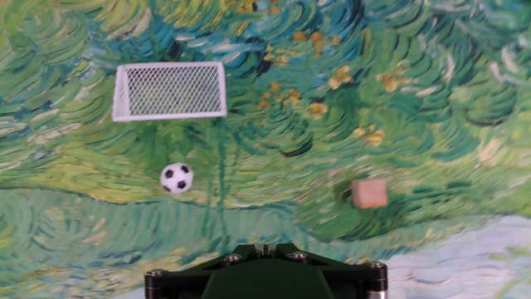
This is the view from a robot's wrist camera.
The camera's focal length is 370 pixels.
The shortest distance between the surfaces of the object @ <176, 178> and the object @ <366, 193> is 7.3 in.
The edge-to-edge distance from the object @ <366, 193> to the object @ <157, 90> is 6.6 in.
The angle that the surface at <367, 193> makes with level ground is 7°.
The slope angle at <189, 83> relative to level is 16°.
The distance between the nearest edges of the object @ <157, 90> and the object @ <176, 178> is 2.0 in.
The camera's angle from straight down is 4°.
